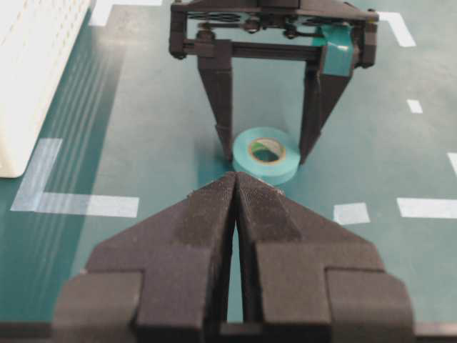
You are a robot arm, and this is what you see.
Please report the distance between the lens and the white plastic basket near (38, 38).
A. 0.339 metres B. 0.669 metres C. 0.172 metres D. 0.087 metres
A

